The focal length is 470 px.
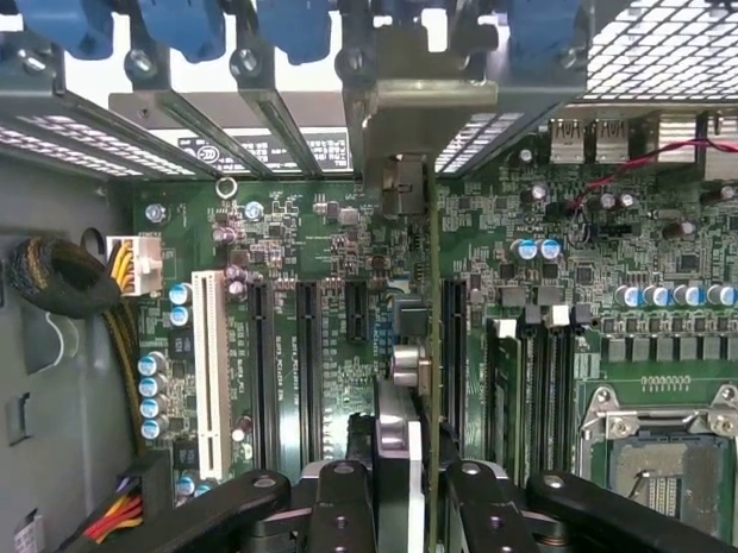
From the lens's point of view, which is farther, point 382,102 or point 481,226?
point 481,226

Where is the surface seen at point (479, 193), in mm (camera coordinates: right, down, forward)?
(47, -35, 199)

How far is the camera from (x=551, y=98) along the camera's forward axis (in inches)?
3.71

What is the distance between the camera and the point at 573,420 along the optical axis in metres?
0.20

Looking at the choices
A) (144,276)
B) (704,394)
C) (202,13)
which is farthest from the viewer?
(704,394)

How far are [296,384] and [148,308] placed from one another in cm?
7.1

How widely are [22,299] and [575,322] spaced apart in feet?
0.63

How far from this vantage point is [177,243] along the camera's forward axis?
0.654ft

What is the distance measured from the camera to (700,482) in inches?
8.03

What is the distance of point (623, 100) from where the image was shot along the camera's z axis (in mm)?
161

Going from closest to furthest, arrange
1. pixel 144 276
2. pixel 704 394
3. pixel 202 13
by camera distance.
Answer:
1. pixel 202 13
2. pixel 144 276
3. pixel 704 394

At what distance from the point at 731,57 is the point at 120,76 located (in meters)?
0.15

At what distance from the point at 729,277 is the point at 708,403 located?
56 mm

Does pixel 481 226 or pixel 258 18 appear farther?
pixel 481 226

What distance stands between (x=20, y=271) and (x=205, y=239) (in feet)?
0.24

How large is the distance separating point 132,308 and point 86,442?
55 millimetres

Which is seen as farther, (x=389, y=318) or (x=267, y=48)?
(x=389, y=318)

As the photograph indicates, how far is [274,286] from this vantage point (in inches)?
7.87

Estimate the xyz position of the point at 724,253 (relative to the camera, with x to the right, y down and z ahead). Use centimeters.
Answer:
(15.4, -1.0, 20.1)

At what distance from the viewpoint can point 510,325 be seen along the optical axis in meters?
0.18

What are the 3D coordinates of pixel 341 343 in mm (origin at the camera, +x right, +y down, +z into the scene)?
(-12, 29, 201)

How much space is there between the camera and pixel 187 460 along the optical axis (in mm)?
200

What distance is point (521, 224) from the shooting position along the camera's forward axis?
19.9 centimetres
